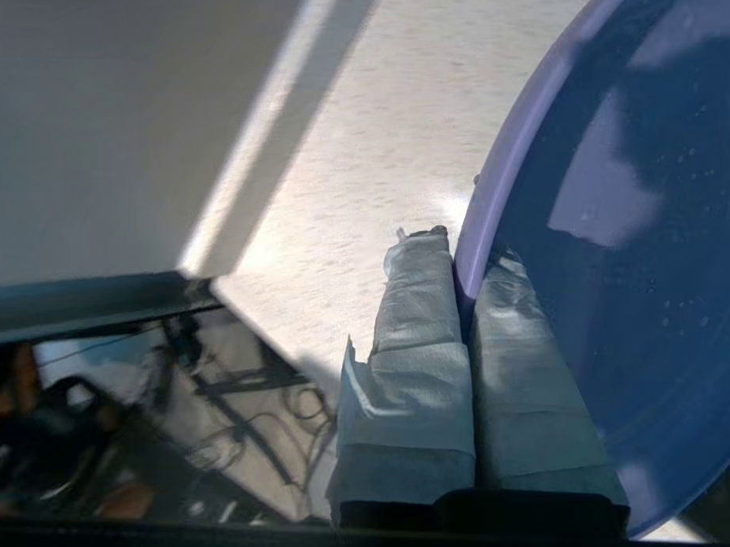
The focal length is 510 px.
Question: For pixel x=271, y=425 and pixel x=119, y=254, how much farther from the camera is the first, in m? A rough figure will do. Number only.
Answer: 1.01

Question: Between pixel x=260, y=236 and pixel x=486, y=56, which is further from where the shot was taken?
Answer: pixel x=260, y=236

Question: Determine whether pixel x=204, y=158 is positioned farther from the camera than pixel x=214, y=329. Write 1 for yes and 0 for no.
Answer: 0

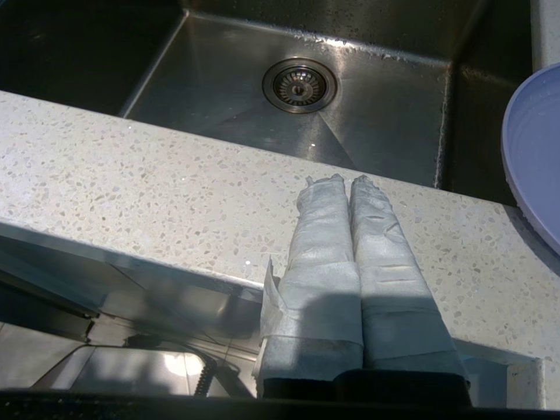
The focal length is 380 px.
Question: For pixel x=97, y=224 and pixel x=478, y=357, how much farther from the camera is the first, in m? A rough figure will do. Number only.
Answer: 0.04

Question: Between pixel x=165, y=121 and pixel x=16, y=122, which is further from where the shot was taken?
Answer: pixel x=165, y=121

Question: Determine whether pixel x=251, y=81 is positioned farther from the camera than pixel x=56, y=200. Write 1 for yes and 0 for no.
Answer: 1

